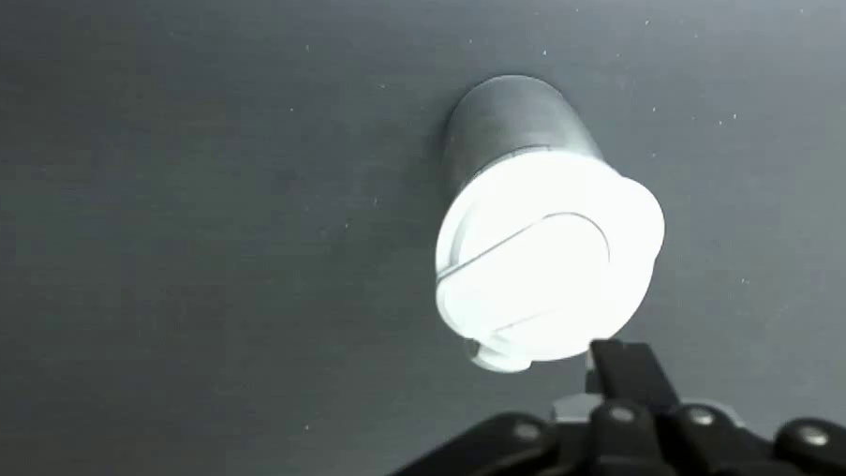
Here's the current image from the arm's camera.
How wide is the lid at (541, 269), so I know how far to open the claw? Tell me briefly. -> The breadth of the lid at (541, 269) is about 8.6 cm.
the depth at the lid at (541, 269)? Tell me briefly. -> The camera is separated from the lid at (541, 269) by 26.6 cm.
